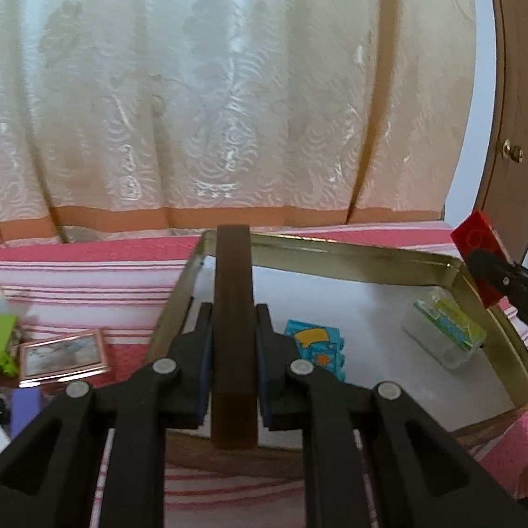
Depth estimate for the blue toy brick at (x=317, y=344), please. In cm, please. A rough figure will do. Digits only.

17

Let me check the distance from the long brown comb at (x=233, y=309) to the red brick at (x=474, y=236). In cm, please. A rough figure will do. Digits only.

18

For this image, determine the depth of the purple block at (x=26, y=402). In cm, please. A rough figure will do. Digits only.

11

From this vantage point, how far off is the red-and-white striped cloth at (x=79, y=267)? In cm, please. A rough figure will do. Digits only.

29

Can you tell me which is farther away, the long brown comb at (x=233, y=309) or the gold tin at (x=336, y=248)?

gold tin

Give the 3D distance separating the gold tin at (x=336, y=248) and the blue toy brick at (x=317, y=344). In cm, please. A rough figure will do. Digits only.

12

Depth of the red brick at (x=474, y=236) from the viewer? In cm, please. A rough figure will do. Digits only.

15

